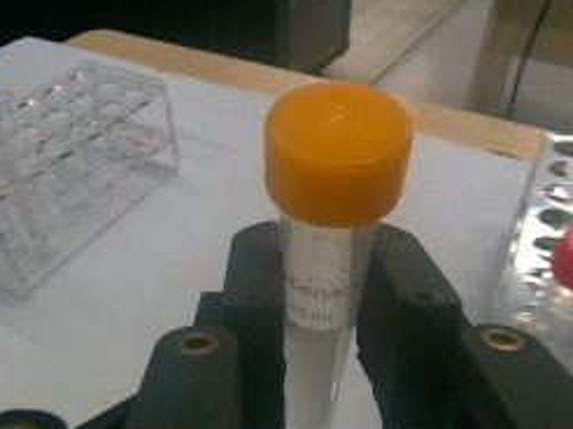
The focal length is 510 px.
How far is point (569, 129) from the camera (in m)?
1.754
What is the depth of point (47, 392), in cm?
26.0
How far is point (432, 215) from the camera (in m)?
0.359
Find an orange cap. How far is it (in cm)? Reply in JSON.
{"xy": [336, 127], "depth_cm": 6.4}
